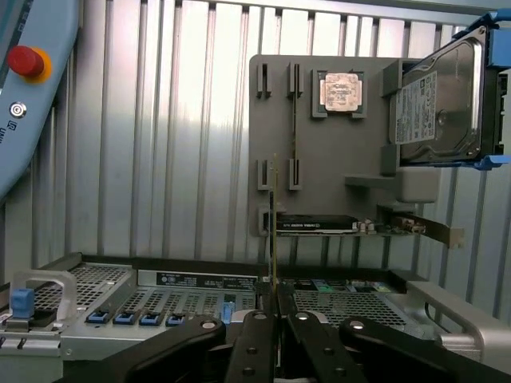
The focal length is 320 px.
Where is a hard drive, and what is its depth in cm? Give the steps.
Position in the image: (445, 116)
Endpoints: (448, 45), (448, 162)
Apparent size = 162 − 45 = 117 px
Real size ≈ 10.4 cm
Distance = focal length × real size / apparent size = 320 × 10.4 / 117 = 28.4 cm
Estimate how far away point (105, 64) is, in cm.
36.9
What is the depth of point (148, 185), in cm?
38.0
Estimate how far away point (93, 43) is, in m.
0.37
